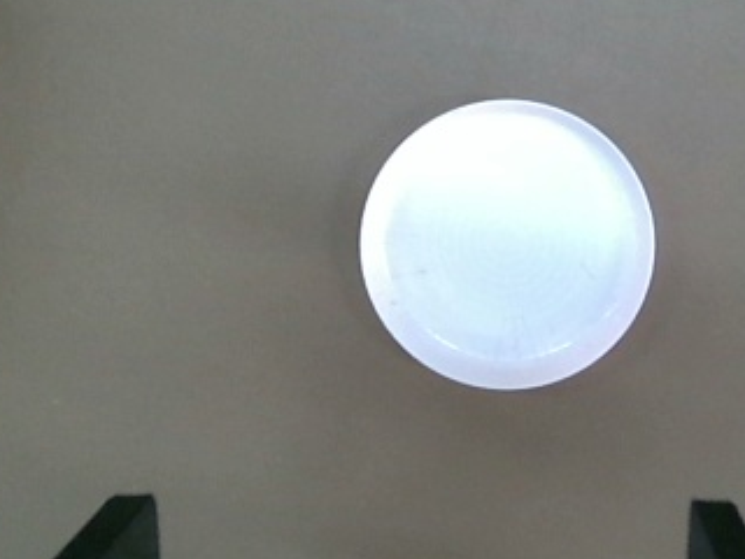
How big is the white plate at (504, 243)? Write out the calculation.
Actual span: about 18.4 cm
Opposite edges: (362, 244), (653, 244)
Apparent span = 653 - 362 = 291 px
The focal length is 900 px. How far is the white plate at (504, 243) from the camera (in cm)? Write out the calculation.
Depth = focal length * actual span / apparent span = 900 * 18.4 / 291 = 56.9 cm
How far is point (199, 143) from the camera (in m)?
0.58
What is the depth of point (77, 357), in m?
0.60
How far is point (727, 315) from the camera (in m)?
0.59
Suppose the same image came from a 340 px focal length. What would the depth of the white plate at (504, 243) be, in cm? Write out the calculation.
Depth = focal length * actual span / apparent span = 340 * 18.4 / 291 = 21.5 cm
